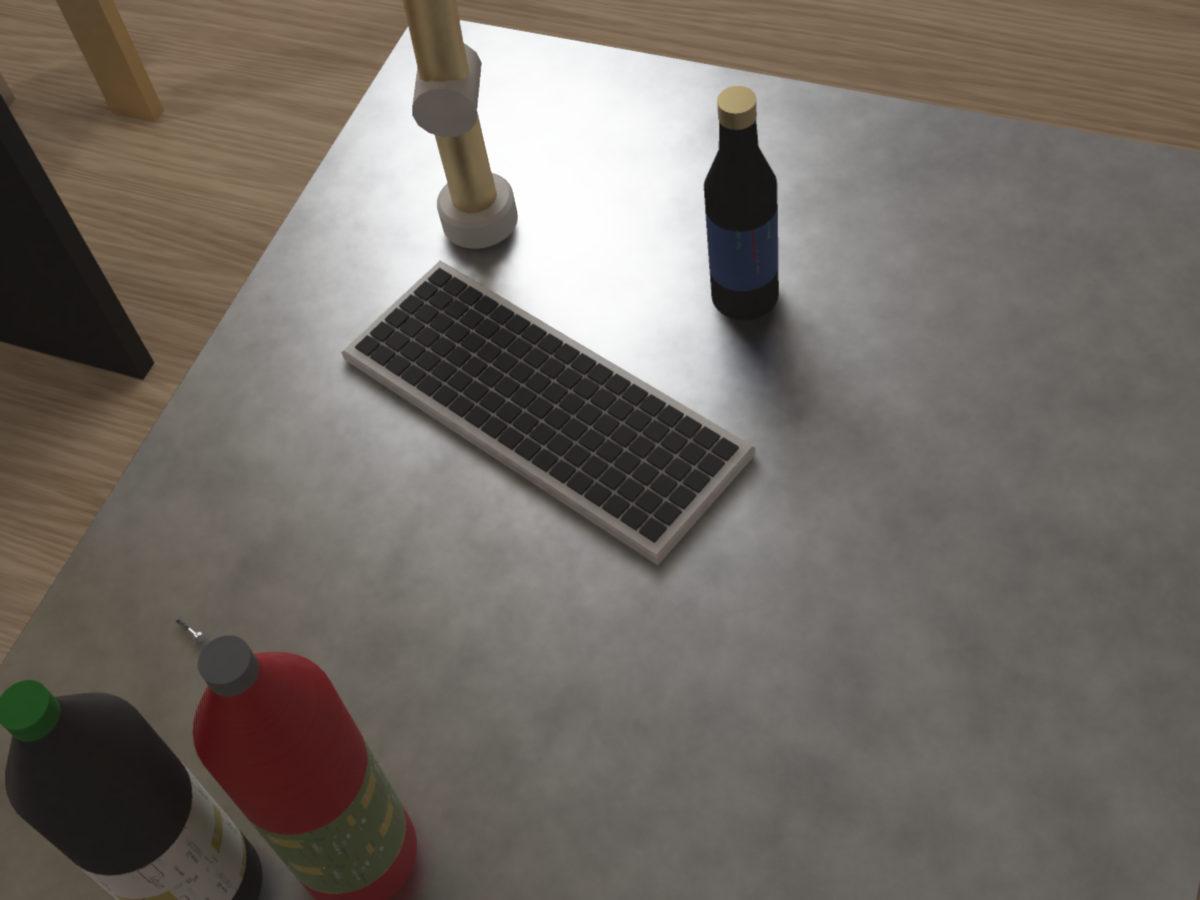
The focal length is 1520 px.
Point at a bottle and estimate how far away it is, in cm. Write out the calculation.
Location: (741, 213)
Edges: (705, 203), (777, 202)
Apparent size = sqrt((777 - 705)^2 + (203 - 202)^2) = 72 px
True size: about 5.8 cm
Distance from the camera = focal length * true size / apparent size = 1520 * 5.8 / 72 = 122.4 cm
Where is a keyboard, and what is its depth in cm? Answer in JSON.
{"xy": [551, 409], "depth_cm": 128.4}
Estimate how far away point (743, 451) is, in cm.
124.1
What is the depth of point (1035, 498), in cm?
120.3
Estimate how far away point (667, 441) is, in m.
1.250
